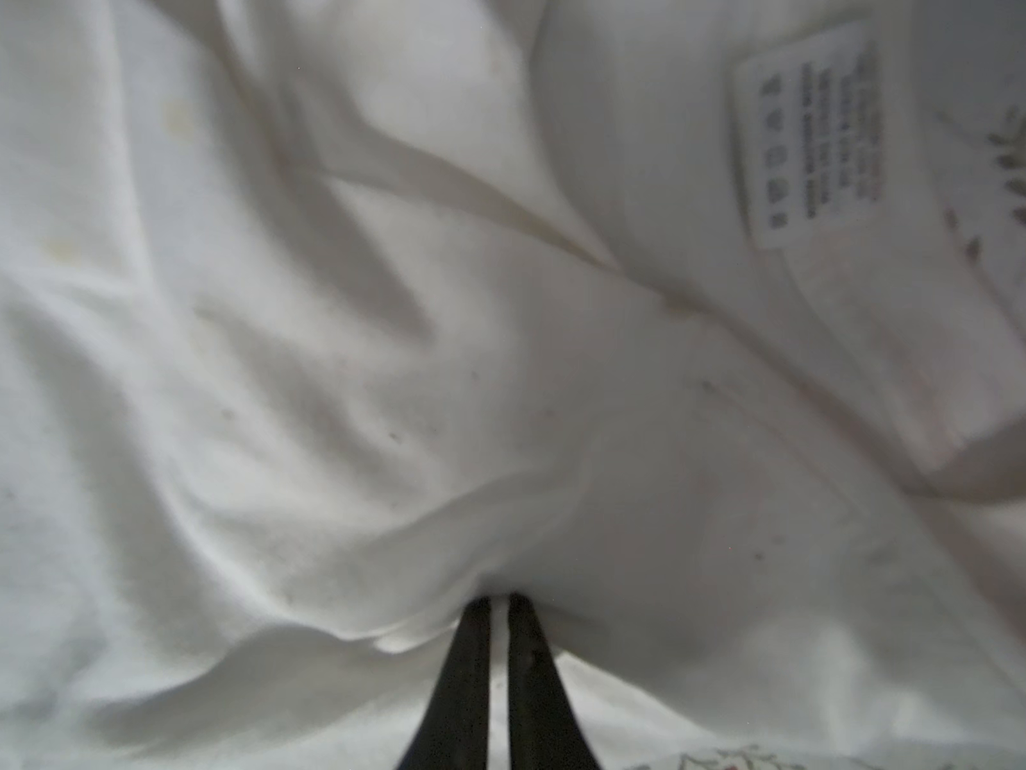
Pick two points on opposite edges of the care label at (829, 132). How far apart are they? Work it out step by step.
Real size ~ 2.4 cm
Edge pixels: (741, 141), (881, 127)
Apparent size = sqrt((881 - 741)**2 + (141 - 127)**2) = 141 px
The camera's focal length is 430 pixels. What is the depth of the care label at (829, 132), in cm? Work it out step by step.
Distance = focal length * real size / apparent size = 430 * 2.4 / 141 = 7.3 cm
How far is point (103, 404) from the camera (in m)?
0.07
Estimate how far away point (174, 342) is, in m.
0.07
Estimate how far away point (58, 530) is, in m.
0.07
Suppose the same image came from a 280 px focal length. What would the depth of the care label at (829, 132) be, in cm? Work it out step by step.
Distance = focal length * real size / apparent size = 280 * 2.4 / 141 = 4.8 cm
